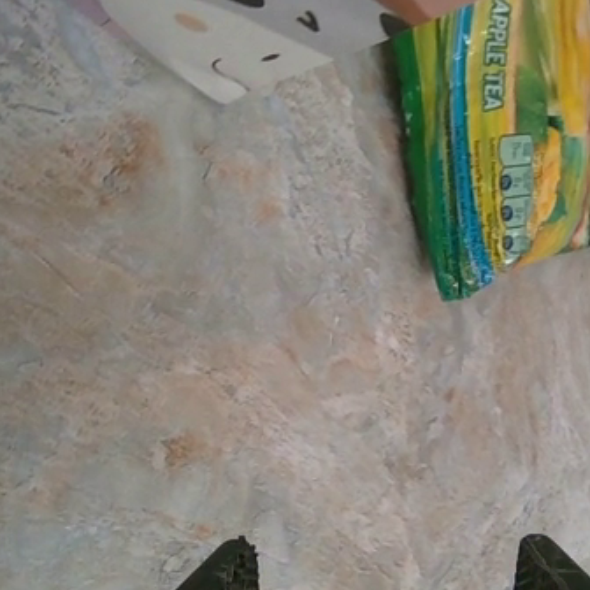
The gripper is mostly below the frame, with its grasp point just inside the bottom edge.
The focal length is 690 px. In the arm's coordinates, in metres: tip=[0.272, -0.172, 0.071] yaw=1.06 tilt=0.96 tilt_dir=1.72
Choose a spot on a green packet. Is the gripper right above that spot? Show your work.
Green packet: pixel (525, 83)
Going straight down, the gripper lands at: (146, 512)
Gap right in the image ≈ 0.093 m
Gap up in the image ≈ 0.107 m
Image right, in the arm's axes = (cos(yaw), sin(yaw)) = (cos(1.06), sin(1.06)) = (0.489, 0.872)
Image up, in the arm's axes = (-sin(yaw), cos(yaw)) = (-0.872, 0.489)
Move = gap right × image right + gap up × image up = 0.093 × (0.489, 0.872) + 0.107 × (-0.872, 0.489) = (-0.048, 0.133) m
Goal = tip + move = (0.272, -0.172) + (-0.048, 0.133) = (0.224, -0.039) m
Length of the move = √((-0.048)² + 0.133²) = 0.141 m
Lined up (within 0.02 m)? 0.141 ≥ 0.02, so no
